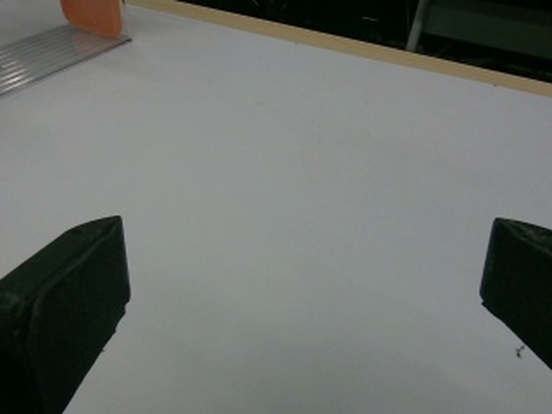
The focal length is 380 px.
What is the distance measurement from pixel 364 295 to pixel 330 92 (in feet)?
0.674

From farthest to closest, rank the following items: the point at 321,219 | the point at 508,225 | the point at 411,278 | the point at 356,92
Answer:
the point at 356,92 > the point at 321,219 > the point at 411,278 > the point at 508,225

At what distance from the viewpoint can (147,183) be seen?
238mm

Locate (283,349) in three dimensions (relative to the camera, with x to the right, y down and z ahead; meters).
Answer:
(0.003, 0.063, 0.165)

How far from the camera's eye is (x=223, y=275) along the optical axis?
191 millimetres

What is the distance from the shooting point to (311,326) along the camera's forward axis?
173mm

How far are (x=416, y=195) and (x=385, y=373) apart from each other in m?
0.119

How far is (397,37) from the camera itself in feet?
5.757

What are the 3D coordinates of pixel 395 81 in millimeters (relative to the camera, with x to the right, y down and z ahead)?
(111, -116, 348)

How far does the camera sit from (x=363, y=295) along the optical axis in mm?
186

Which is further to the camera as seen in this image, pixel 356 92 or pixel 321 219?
pixel 356 92

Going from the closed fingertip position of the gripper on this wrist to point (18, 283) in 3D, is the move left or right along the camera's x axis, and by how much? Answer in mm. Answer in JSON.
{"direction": "left", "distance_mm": 48}

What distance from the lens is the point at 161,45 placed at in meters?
0.391

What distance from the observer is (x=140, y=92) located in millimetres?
321

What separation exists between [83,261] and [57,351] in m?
0.016

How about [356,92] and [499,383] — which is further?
[356,92]

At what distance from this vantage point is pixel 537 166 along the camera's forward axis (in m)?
0.263

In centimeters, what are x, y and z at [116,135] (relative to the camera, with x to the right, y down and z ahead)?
(-11.8, -5.3, 27.5)

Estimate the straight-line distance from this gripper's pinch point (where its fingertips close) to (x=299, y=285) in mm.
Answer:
83

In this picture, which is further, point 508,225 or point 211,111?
point 211,111

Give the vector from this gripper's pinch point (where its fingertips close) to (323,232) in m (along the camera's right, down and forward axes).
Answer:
(0.020, 0.008, 0.102)

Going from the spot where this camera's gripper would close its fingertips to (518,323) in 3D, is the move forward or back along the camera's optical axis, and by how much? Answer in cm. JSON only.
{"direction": "back", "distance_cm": 2.8}

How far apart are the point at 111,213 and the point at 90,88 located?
6.42 inches

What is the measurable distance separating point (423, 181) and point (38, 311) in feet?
0.773

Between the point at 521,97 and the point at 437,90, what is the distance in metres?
0.073

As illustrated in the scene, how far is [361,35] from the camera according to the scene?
68.14 inches

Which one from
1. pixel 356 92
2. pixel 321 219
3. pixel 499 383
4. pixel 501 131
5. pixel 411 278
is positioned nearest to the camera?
pixel 499 383
